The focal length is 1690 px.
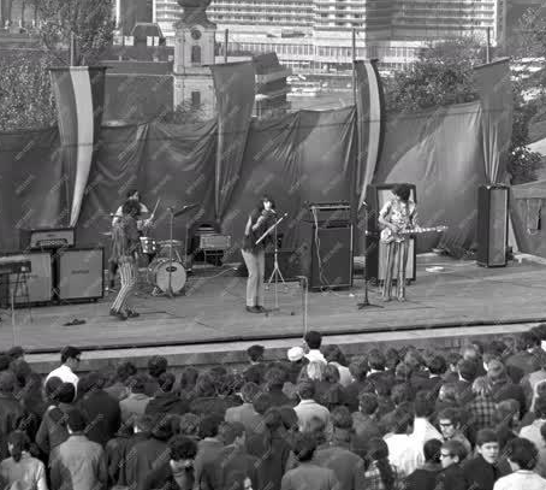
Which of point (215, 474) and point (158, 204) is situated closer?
point (215, 474)

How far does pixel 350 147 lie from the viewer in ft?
74.8

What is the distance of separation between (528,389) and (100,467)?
3.48m

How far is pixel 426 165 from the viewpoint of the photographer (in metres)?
23.5

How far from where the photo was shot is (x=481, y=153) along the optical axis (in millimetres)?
23508

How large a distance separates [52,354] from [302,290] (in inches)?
195

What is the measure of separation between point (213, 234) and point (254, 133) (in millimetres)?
1531

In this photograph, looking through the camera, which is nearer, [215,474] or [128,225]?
[215,474]

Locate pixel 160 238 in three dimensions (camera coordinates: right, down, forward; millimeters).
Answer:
(-1450, -78, 21868)

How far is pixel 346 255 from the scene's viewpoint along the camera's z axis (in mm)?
20679

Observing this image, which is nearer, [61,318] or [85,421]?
[85,421]

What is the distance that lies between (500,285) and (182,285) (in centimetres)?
406

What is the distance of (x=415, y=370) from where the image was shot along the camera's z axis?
12498 mm

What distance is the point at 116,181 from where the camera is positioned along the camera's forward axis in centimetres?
2159

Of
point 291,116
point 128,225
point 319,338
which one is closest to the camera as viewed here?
point 319,338

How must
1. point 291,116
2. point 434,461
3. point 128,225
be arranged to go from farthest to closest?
point 291,116 > point 128,225 > point 434,461

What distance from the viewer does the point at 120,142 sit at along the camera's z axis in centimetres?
2163

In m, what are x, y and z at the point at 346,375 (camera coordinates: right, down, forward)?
(0.56, 0.98, 12.85)

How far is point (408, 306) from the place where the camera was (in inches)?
779

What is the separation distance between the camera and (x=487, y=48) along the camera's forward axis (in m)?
28.1

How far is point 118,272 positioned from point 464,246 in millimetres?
5394

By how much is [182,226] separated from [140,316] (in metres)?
3.16

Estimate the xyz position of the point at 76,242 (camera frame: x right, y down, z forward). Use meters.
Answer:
(-2.44, -0.03, 21.09)
